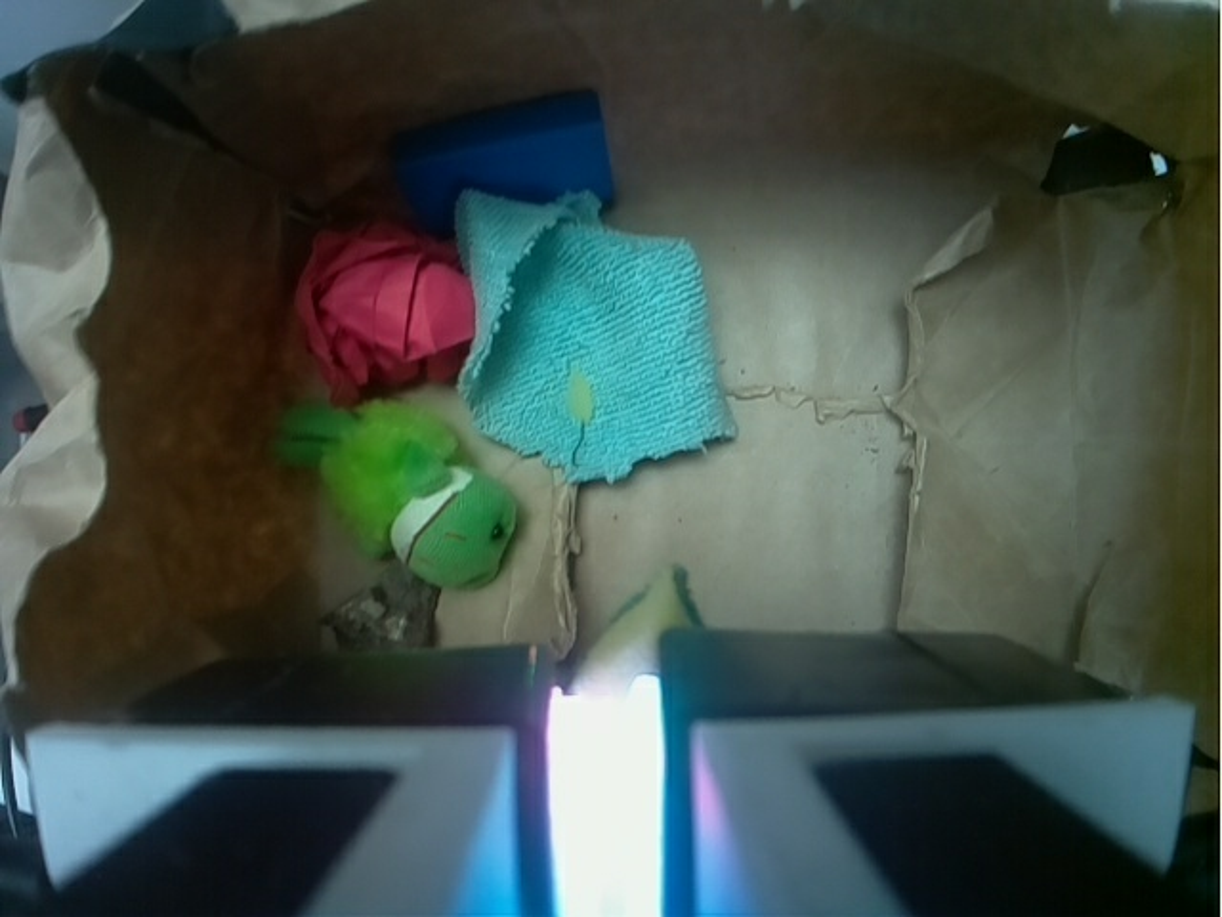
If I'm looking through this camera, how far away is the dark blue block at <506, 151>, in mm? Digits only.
166

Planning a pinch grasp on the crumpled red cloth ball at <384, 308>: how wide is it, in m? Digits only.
0.047

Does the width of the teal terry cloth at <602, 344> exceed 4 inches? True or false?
False.

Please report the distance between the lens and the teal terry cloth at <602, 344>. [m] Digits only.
0.184

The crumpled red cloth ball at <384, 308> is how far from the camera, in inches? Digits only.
6.5

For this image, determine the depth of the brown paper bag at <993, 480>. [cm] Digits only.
18.3

